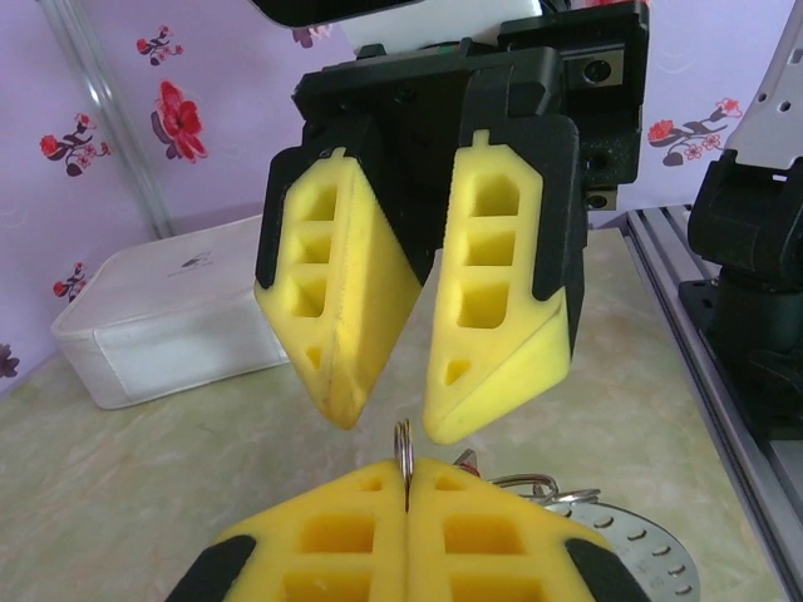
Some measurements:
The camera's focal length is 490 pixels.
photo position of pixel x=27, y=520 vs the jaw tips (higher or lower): lower
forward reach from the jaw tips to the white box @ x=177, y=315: 0.322 m
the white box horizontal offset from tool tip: 0.217 m left
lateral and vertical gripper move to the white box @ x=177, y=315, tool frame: 0.217 m left; 0.164 m down
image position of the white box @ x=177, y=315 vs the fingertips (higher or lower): higher
